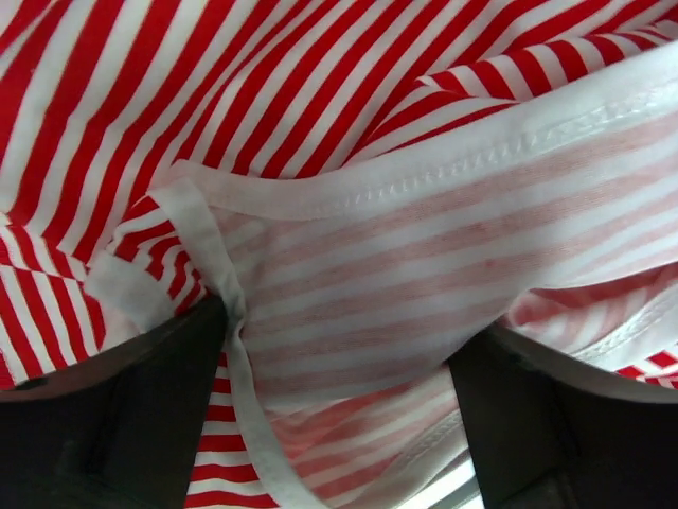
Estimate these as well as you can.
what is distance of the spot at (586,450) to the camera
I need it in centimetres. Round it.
It's 7 centimetres away.
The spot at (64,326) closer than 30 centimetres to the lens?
yep
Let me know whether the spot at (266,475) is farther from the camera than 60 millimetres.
yep
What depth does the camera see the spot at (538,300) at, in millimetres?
118 millimetres.
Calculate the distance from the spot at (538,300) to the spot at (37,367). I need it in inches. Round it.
Roughly 7 inches in a straight line.
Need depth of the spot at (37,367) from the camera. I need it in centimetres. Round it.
Around 16 centimetres.
